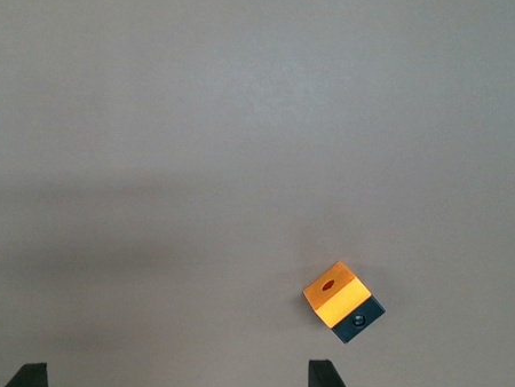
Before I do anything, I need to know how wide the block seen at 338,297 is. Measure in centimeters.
About 9.4 cm
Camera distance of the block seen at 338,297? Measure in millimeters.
About 581 mm
